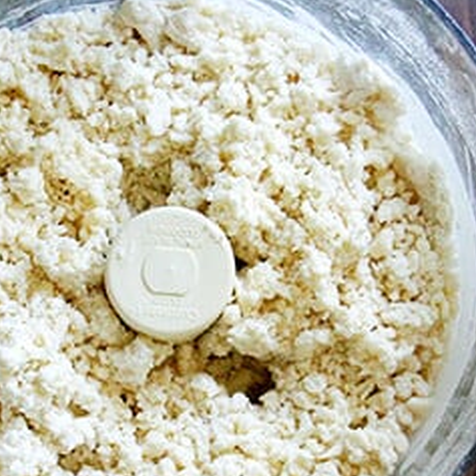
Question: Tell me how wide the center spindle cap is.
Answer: 3.9cm

